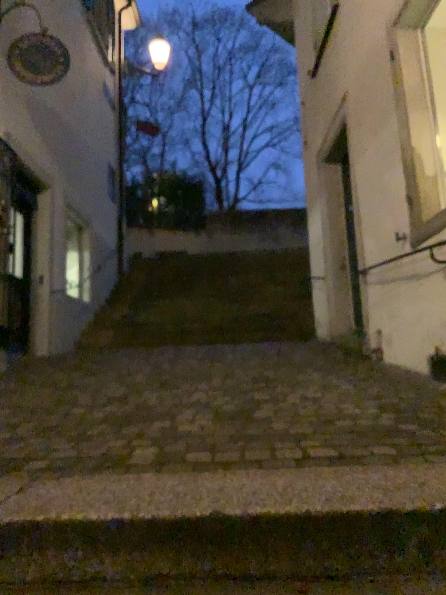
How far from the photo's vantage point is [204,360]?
4305 mm

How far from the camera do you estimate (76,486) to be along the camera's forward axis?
4.81 feet

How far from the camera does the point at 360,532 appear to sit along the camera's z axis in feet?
3.98

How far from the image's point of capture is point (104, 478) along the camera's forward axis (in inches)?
59.8

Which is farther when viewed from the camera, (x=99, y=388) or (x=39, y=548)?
(x=99, y=388)

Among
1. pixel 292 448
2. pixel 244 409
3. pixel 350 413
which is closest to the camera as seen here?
pixel 292 448

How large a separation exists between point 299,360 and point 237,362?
1.69ft

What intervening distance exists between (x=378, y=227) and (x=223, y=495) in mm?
3302

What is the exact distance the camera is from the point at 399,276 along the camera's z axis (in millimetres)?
3717

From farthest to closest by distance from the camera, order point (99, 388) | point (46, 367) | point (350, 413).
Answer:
1. point (46, 367)
2. point (99, 388)
3. point (350, 413)

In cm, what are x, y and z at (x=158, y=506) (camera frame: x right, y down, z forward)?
(-16, 55, 128)

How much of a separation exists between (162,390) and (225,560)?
6.09 feet

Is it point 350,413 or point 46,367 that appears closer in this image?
point 350,413

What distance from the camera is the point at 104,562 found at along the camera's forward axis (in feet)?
4.06

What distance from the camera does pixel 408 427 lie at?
6.42 feet

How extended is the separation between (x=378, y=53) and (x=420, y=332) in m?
2.15

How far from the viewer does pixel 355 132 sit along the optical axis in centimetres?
447

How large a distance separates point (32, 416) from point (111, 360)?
6.58 ft

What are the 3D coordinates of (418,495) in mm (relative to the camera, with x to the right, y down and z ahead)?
(500, 519, 1277)

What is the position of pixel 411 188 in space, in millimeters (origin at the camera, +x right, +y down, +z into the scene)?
(1310, -712, 3471)

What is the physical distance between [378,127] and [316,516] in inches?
138

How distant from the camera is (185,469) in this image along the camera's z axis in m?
1.58

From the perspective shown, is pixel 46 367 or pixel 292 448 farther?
pixel 46 367
